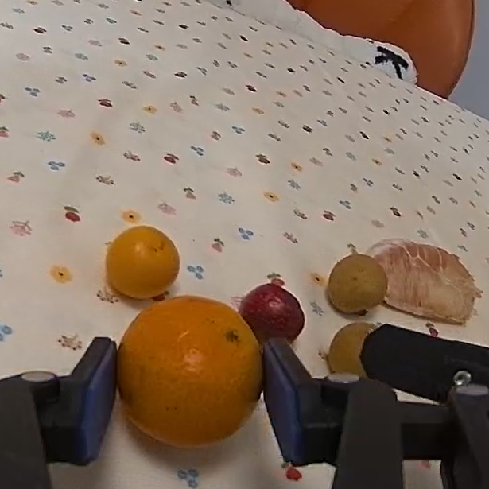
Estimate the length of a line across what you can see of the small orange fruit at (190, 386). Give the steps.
True span ≈ 3.8 cm
Opposite edges: (182, 296), (196, 446)
Span in pixels = √((196 − 182)² + (446 − 296)²) = 151 px
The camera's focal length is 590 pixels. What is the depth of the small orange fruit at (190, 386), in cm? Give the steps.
Distance from the camera = focal length × true span ÷ span in pixels = 590 × 3.8 ÷ 151 = 14.8 cm
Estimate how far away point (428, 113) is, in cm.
51.0
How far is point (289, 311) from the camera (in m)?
0.206
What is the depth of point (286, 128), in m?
0.357
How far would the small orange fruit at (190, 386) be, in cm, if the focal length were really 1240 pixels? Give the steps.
Distance from the camera = focal length × true span ÷ span in pixels = 1240 × 3.8 ÷ 151 = 31.2 cm
